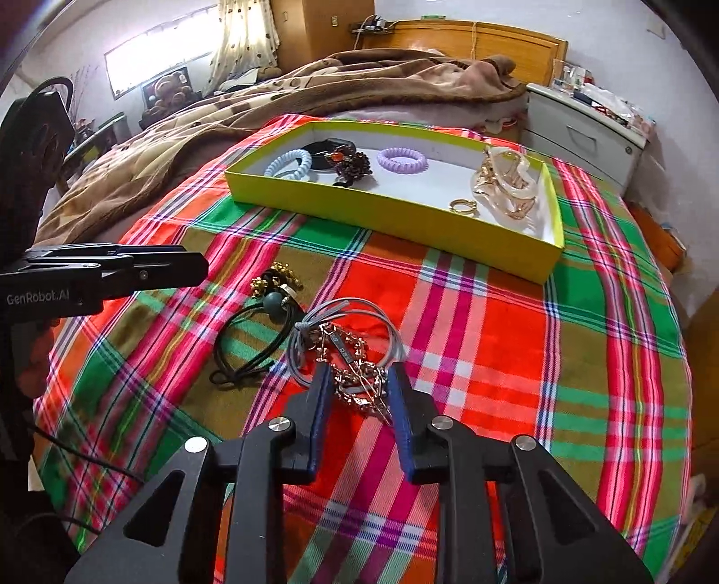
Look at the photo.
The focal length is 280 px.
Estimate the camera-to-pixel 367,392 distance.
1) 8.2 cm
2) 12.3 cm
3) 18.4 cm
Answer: 2)
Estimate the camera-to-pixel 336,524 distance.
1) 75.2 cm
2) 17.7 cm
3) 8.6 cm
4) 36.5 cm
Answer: 3)
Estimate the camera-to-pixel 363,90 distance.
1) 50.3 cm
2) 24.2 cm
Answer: 1)
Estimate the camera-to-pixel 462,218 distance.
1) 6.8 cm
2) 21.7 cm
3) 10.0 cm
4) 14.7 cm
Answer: 4)
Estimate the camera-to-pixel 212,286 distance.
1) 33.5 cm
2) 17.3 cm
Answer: 2)
